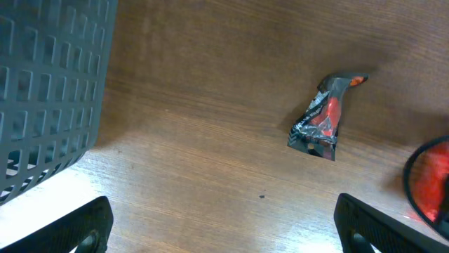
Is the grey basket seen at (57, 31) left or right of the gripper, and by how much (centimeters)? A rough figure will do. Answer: Left by 17 centimetres
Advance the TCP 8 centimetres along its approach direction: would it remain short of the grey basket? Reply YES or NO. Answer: YES
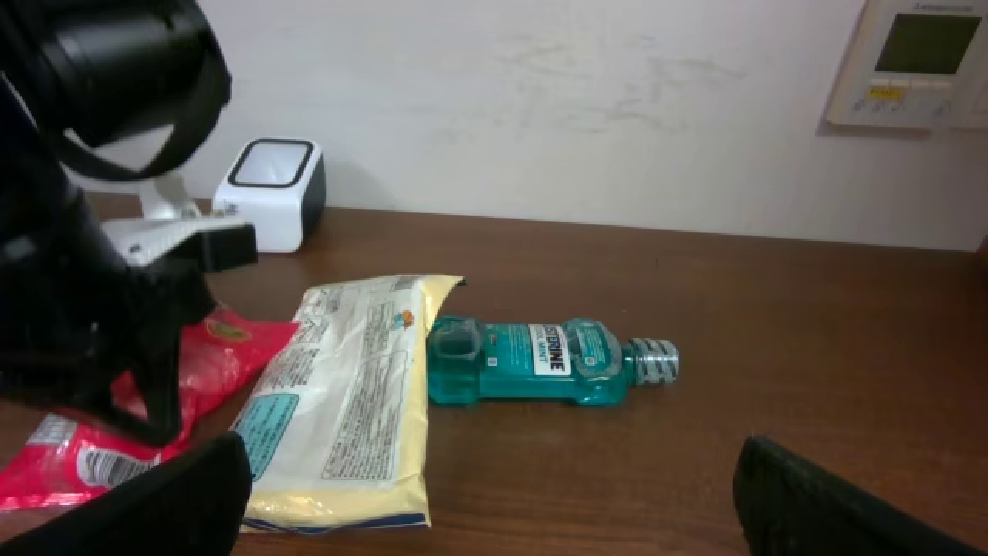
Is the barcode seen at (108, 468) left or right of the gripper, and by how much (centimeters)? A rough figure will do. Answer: Left by 20 centimetres
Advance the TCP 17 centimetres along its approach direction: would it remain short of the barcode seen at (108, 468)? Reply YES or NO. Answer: NO
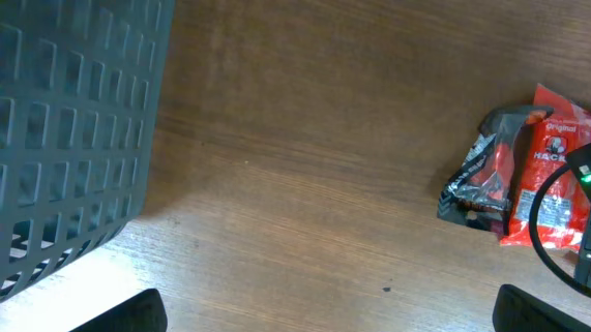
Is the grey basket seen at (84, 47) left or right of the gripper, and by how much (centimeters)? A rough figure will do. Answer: Left by 17 centimetres
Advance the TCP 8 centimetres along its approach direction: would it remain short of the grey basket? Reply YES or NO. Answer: YES
